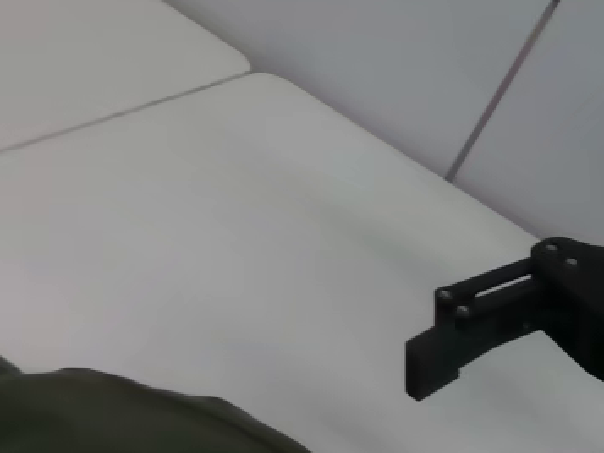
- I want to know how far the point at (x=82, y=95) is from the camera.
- 0.662 meters
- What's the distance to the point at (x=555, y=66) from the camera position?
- 0.767 meters
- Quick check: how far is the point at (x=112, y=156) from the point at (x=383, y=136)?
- 0.287 meters
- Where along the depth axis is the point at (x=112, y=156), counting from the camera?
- 0.613 meters
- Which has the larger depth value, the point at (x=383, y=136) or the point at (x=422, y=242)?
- the point at (x=383, y=136)
